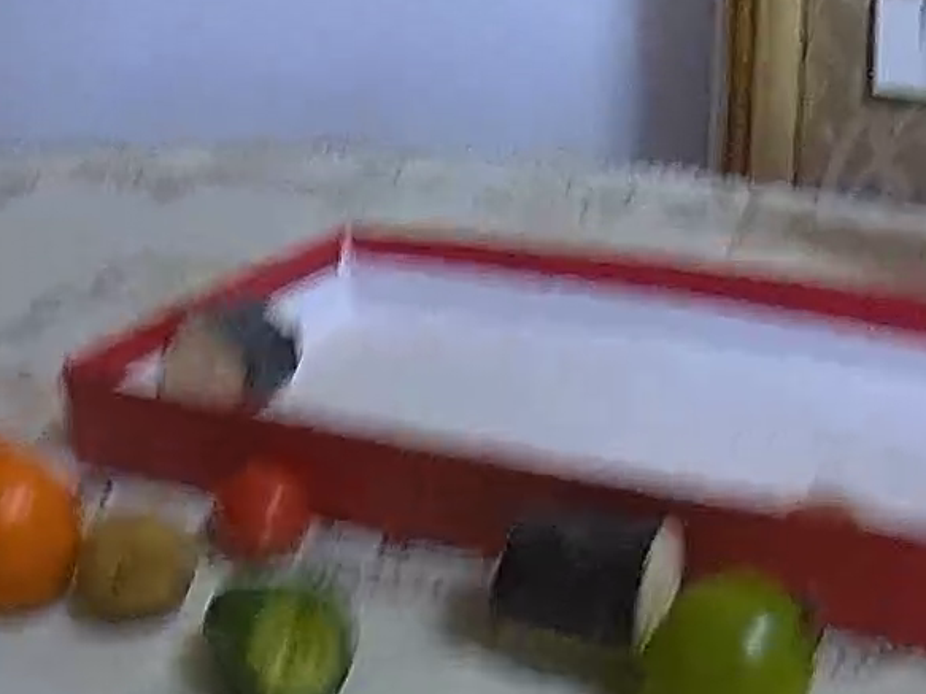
Input: If the brownish fruit at pixel x=132, y=566 and the cut green fruit at pixel x=278, y=645 are sorted by x with reverse=True, which ends up last, the brownish fruit at pixel x=132, y=566 or the cut green fruit at pixel x=278, y=645?
Output: the brownish fruit
Input: If this photo is mirrored horizontally, which side of the brownish fruit at pixel x=132, y=566 will the cut green fruit at pixel x=278, y=645 be on, right or left?
Output: left
Input: Which side of the photo is the small red tomato at pixel x=262, y=507 not on, left or right?
Output: right
Input: Ranked by vertical place in the image, with rank 1 nearest the top edge, which of the green tomato at pixel x=723, y=653 or the small red tomato at pixel x=262, y=507 has the lower-numbered rank?
Output: the small red tomato
